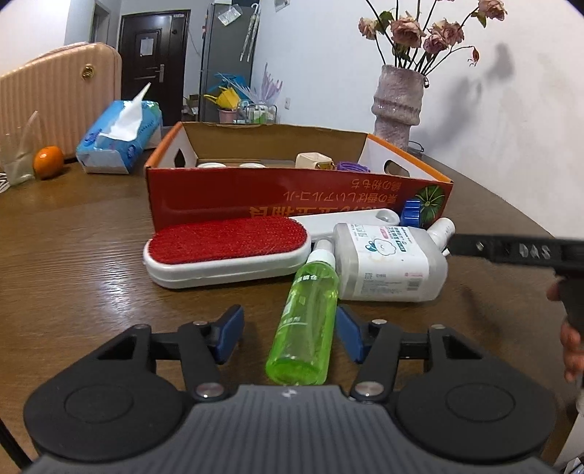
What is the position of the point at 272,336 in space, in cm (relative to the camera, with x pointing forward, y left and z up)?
(16.8, 1.2, -6.0)

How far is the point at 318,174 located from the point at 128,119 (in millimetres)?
323

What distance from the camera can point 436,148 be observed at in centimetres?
75.2

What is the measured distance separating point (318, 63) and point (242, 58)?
161.5 centimetres

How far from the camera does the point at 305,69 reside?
1527 mm

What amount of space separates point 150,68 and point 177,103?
2.745ft

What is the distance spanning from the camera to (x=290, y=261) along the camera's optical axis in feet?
0.652

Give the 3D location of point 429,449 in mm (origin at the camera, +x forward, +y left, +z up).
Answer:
(37, -27, -40)

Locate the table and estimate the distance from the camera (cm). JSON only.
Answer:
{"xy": [91, 255], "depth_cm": 20.3}

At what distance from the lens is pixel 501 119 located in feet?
1.666

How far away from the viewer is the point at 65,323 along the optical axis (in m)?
0.139

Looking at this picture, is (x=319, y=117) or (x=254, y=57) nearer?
(x=319, y=117)

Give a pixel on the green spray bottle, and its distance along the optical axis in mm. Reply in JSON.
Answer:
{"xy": [307, 313], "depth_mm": 143}

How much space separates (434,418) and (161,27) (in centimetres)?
506.5

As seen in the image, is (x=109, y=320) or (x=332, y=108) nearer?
(x=109, y=320)

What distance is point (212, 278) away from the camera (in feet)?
0.612

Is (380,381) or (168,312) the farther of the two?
(168,312)

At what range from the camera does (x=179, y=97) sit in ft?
12.661

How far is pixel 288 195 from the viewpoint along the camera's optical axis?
24.1 cm
